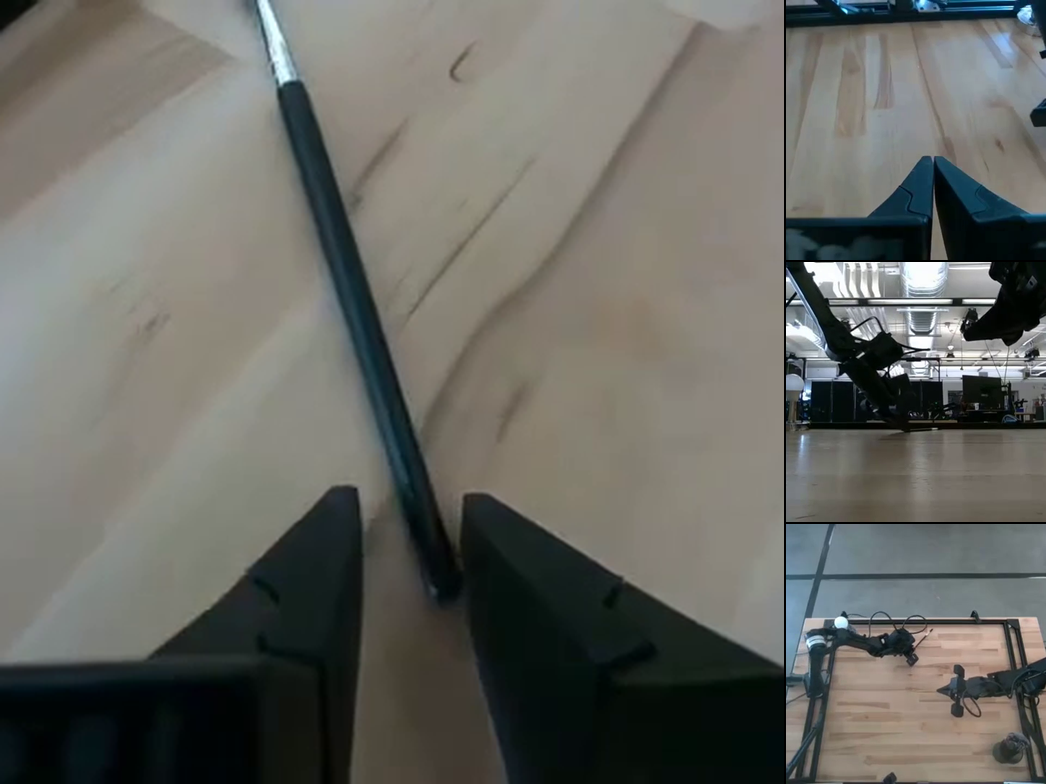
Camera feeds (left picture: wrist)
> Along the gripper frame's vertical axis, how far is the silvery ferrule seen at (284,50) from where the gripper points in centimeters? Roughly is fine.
Move 7 centimetres up.
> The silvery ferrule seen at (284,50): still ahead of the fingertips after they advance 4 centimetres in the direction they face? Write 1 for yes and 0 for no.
1
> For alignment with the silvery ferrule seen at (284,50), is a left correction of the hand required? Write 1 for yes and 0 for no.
1
